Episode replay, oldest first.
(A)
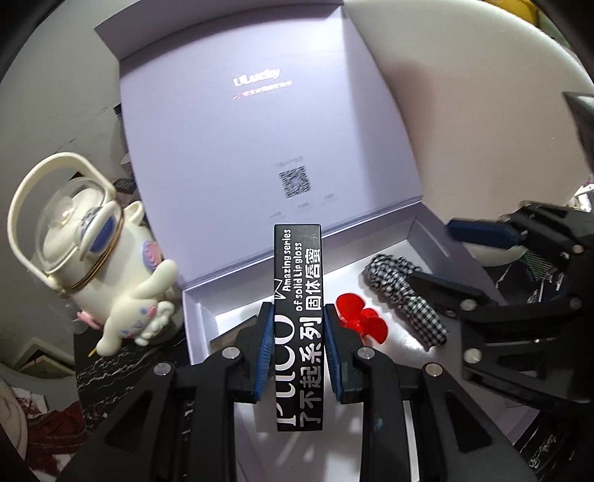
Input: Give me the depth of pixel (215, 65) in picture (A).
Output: 12.5 centimetres
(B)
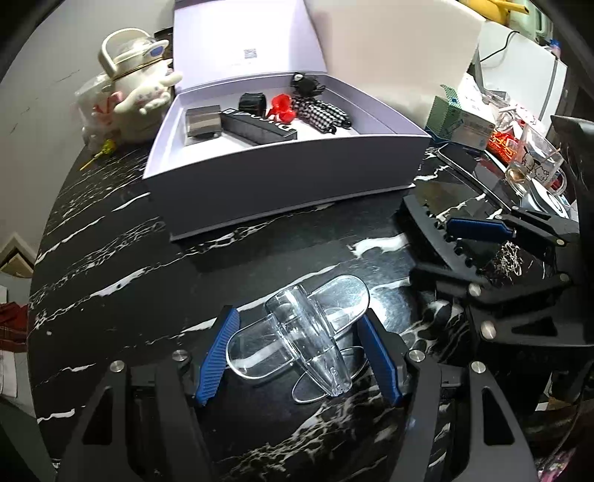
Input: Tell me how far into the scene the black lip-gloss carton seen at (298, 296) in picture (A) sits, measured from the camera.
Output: 11.4 centimetres
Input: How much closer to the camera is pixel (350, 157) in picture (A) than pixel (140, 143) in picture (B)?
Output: 9.1 centimetres
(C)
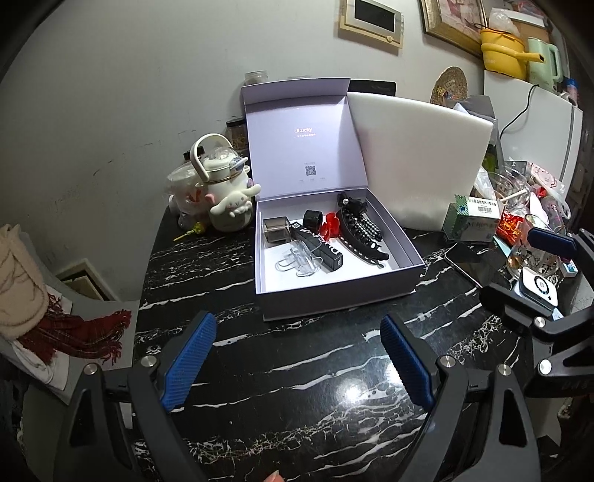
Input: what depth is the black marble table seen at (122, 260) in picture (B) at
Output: 14.4 centimetres
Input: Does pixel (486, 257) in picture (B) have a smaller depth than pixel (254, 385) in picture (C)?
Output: Yes
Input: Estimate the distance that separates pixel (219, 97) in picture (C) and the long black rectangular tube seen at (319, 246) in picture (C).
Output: 48.6 centimetres
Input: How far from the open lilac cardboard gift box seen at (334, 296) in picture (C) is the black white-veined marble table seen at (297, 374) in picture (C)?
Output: 10.7 centimetres
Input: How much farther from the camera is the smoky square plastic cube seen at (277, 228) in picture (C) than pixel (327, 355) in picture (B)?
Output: 29.5 centimetres
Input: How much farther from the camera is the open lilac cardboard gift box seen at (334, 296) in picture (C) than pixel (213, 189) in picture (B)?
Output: 14.5 centimetres
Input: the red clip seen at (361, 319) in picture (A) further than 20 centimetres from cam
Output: No
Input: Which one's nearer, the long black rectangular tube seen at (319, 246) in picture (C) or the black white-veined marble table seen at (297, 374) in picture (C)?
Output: The black white-veined marble table
